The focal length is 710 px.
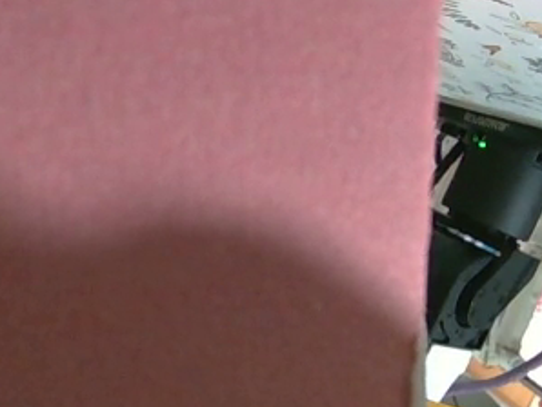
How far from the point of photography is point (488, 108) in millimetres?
451

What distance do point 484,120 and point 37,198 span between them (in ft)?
1.550

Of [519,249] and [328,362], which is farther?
[519,249]

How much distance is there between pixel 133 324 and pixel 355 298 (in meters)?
0.017

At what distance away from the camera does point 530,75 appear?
0.928ft

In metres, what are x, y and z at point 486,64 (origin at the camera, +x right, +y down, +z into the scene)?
(0.088, -0.058, 0.299)

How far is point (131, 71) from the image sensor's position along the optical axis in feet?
0.154

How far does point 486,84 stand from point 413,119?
0.316 metres

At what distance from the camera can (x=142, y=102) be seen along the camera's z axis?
1.88 inches

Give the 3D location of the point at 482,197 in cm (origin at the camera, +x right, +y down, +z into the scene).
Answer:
(13.9, -0.6, 49.0)

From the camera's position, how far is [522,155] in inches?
18.83

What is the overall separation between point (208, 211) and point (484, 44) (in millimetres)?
228

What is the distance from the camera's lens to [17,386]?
0.165ft

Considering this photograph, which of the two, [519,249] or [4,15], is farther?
[519,249]

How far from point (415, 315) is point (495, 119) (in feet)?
1.481

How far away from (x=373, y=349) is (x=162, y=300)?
0.65 inches

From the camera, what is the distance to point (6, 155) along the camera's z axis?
46 mm

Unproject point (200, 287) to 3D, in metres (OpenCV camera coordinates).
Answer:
(-0.005, 0.006, 0.052)

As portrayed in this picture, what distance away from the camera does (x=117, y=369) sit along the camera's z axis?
5.2 cm

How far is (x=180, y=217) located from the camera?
0.165ft
